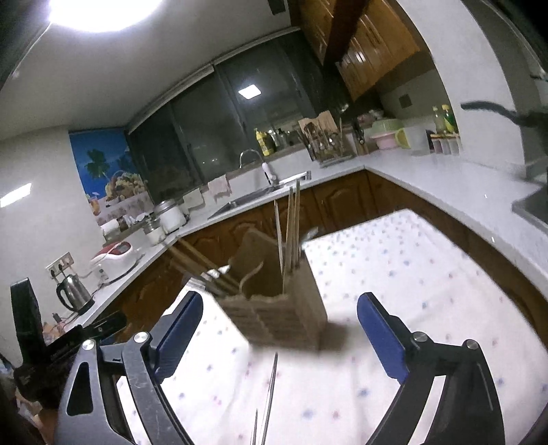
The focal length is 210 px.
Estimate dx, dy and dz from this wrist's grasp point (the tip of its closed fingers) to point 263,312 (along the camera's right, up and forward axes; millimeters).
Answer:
(-22, -70, 147)

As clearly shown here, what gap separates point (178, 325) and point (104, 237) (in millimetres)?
1874

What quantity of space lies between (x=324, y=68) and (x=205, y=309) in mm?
2071

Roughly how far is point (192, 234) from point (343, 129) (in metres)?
1.414

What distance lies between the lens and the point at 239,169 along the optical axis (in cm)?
181.0

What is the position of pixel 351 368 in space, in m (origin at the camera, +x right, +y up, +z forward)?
(0.095, -0.175, 0.225)

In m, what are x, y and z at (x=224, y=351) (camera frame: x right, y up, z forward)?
(-0.100, -0.217, 0.342)

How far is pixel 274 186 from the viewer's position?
5.500 ft

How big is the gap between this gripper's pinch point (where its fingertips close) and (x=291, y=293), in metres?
0.115

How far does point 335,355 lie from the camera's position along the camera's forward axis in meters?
0.255

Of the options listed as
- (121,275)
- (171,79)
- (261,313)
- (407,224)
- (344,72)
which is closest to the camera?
(261,313)

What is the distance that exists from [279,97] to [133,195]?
1816 mm

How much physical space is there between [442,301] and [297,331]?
8.82 inches

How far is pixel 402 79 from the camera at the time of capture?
0.881m

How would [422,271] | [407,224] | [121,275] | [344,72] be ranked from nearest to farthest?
[422,271] < [407,224] < [121,275] < [344,72]

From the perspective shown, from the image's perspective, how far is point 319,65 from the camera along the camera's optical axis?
1471mm

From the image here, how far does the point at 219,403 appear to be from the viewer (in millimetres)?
233

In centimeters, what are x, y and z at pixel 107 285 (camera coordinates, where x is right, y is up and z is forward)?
(-115.4, -34.2, 104.7)

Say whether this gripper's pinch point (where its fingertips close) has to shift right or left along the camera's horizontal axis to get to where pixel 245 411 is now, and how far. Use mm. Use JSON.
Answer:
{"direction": "left", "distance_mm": 47}

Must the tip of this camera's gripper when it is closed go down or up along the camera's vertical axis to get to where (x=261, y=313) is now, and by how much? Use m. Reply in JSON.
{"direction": "down", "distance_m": 0.072}

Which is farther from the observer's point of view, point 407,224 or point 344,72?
point 344,72

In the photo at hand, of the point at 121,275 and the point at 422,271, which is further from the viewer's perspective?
the point at 121,275

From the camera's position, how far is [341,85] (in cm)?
151.5

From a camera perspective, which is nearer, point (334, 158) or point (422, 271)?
point (422, 271)

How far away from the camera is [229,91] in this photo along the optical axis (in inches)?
66.12

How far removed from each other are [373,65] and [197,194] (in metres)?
1.830

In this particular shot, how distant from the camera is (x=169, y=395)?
259 mm
